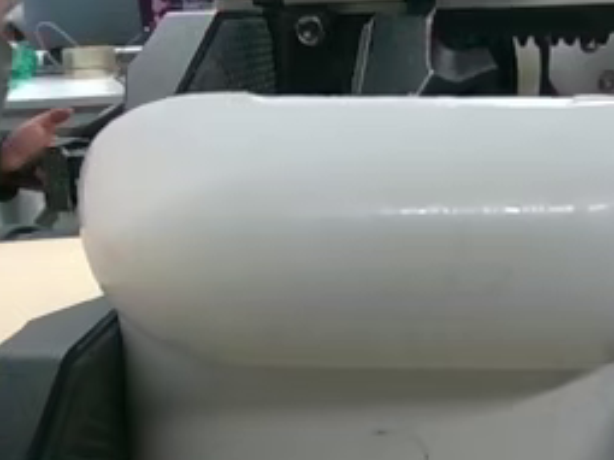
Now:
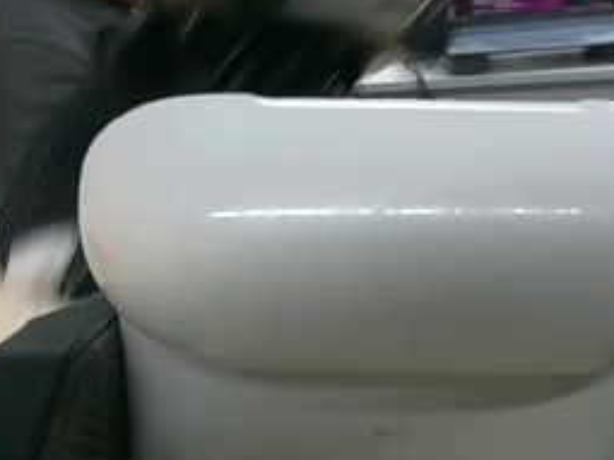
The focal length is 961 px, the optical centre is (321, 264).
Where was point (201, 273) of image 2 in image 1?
moved
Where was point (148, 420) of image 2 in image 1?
on the gripper
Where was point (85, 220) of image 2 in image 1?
on the gripper
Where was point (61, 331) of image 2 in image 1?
on the gripper
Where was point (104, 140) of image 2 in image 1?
on the gripper
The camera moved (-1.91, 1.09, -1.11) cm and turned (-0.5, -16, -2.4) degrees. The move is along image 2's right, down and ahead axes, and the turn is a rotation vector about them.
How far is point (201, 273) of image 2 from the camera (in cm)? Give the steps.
In image 1: it moved, so can't triangulate
Depth: about 7.5 cm
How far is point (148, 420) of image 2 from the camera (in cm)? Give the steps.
In image 1: it moves with the camera, so can't triangulate
Depth: about 8.7 cm
